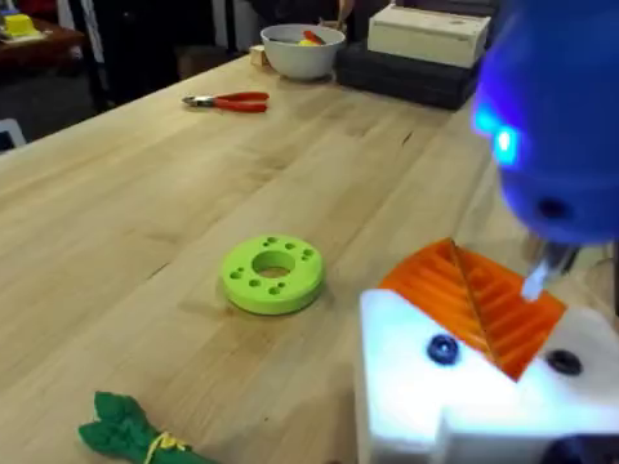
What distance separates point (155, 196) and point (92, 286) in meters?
0.150

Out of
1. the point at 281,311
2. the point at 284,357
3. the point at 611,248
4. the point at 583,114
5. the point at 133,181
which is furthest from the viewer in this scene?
the point at 133,181

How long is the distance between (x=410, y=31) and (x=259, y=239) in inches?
20.55

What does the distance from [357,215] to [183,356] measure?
24.1cm

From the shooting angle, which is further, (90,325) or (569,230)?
(90,325)

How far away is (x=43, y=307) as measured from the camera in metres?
0.396

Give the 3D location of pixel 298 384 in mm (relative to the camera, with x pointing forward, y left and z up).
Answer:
(337, 8, -110)

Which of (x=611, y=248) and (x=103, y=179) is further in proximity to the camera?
(x=103, y=179)

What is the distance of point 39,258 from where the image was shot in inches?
17.59

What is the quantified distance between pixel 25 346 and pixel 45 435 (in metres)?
0.085

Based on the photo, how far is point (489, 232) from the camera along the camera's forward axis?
49.0 centimetres

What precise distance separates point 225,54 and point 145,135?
1858 mm

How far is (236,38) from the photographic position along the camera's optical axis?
103.41 inches

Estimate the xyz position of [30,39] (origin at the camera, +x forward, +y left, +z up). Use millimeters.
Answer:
(1413, 803, 556)

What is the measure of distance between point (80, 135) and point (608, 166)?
69.5 cm

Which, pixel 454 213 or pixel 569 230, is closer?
pixel 569 230

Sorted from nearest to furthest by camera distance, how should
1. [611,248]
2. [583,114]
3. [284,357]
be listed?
[583,114]
[284,357]
[611,248]

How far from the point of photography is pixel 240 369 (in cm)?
34.7

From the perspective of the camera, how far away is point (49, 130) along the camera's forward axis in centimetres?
277.2

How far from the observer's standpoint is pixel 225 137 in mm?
668

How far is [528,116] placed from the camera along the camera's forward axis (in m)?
0.074

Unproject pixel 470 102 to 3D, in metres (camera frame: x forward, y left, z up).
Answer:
(0.797, -0.277, 0.223)

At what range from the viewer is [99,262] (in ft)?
1.452
